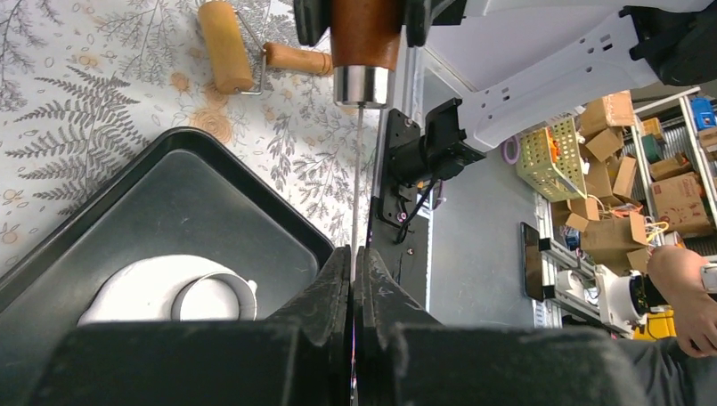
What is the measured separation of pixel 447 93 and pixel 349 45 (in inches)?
28.02

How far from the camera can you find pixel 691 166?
3.354 metres

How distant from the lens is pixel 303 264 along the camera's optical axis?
45.0 cm

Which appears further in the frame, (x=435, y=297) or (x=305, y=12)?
(x=435, y=297)

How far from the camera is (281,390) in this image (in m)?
0.035

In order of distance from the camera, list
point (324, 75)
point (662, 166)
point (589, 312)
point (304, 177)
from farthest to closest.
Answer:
point (662, 166) → point (589, 312) → point (324, 75) → point (304, 177)

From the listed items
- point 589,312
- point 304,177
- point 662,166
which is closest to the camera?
point 304,177

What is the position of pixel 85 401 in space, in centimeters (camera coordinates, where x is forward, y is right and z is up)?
(3.0, -2.1, -1.5)

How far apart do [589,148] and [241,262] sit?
368.5 cm

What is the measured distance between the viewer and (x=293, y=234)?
45.0cm

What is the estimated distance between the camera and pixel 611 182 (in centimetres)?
329.2

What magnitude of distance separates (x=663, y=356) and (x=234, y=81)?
1.114 meters

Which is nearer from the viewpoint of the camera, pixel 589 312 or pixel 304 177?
pixel 304 177

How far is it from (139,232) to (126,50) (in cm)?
18.6

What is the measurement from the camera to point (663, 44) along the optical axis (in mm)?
316

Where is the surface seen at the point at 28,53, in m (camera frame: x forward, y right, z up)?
(0.328, -0.282, 0.127)

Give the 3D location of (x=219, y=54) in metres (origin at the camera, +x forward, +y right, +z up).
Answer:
(0.417, -0.151, 0.161)

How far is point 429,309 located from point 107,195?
437mm

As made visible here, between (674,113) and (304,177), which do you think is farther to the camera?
(674,113)

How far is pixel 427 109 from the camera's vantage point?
0.712m

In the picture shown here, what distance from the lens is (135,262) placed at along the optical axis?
330 millimetres

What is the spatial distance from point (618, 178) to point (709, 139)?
0.855 m

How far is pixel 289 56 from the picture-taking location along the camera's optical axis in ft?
1.578
